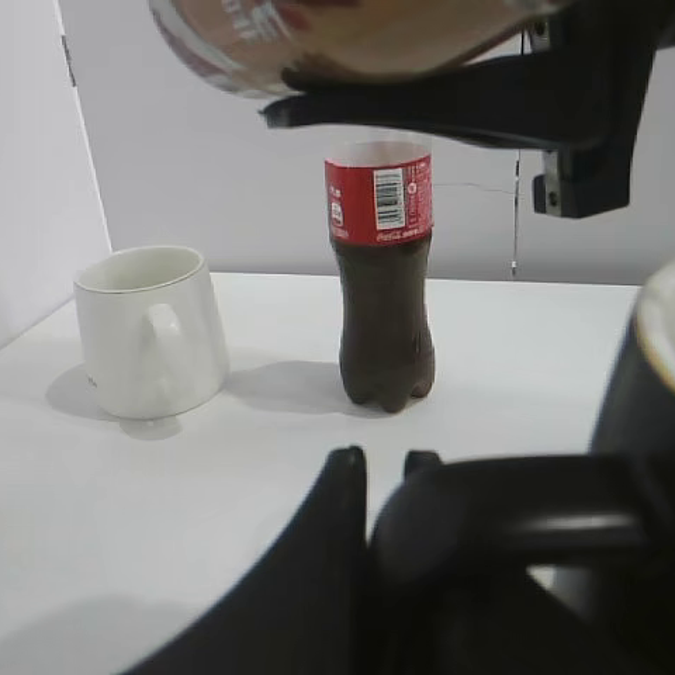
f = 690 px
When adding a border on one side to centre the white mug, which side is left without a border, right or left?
right
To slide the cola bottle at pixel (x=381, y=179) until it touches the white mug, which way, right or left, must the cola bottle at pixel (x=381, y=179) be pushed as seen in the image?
left
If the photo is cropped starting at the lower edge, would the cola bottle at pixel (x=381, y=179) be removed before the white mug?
no
